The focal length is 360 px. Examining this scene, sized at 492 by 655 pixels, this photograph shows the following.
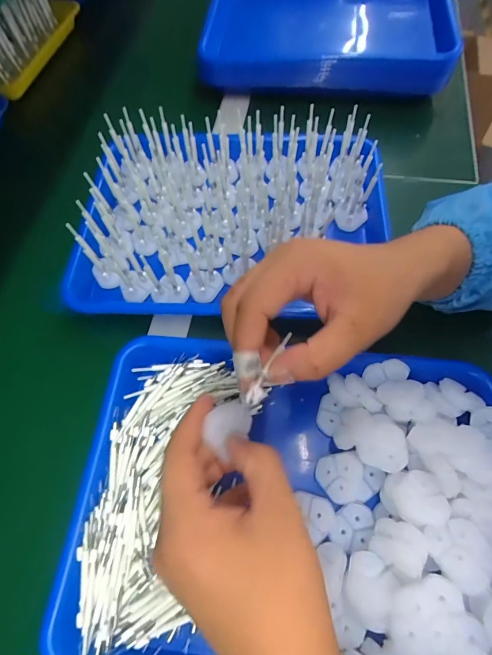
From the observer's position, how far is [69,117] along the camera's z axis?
0.612 metres

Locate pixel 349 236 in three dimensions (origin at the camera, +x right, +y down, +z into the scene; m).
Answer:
(0.117, -0.103, 0.412)

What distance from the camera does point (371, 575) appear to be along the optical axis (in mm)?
249

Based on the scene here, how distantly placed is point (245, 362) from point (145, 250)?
249 mm

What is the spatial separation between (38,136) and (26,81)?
0.071m

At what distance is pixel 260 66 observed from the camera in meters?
0.477

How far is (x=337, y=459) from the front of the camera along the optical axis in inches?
11.52

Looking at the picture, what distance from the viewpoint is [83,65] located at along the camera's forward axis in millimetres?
634

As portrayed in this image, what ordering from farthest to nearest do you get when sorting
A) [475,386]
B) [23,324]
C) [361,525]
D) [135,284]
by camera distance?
[23,324], [135,284], [475,386], [361,525]

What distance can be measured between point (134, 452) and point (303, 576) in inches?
6.78

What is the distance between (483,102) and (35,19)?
1.107 meters

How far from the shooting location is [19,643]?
58.1 cm

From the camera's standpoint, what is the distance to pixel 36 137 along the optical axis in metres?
0.563

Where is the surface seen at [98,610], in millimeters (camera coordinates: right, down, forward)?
(-105, 201, 258)

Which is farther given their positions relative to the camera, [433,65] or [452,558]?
[433,65]

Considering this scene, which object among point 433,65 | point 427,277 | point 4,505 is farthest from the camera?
point 4,505

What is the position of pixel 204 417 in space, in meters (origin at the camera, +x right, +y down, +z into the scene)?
(-0.027, 0.057, 0.231)

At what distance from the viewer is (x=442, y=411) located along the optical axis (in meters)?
0.299

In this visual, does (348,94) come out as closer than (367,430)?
No

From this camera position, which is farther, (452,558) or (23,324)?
(23,324)

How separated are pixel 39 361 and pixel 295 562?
725mm

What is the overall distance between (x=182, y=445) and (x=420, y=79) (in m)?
0.530

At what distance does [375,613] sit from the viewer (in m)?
0.235
